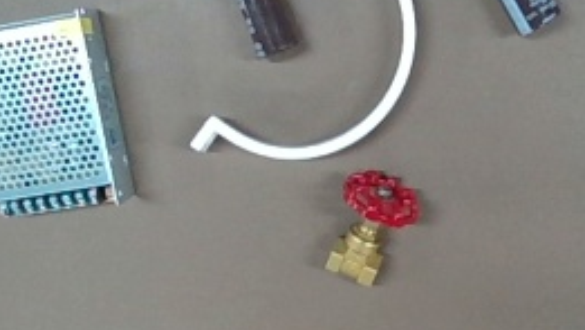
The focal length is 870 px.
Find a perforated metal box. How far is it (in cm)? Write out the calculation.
Position in the image: (28, 81)
Endpoints: (16, 24), (53, 209)
Size in the image = √((53 − 16)² + (209 − 24)²) = 189 px
Actual size ≈ 12.3 cm
Depth = focal length × actual size / size in the image = 870 × 12.3 / 189 = 56.6 cm
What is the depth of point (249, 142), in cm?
57.0
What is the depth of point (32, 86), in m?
0.558
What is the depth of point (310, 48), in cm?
57.8
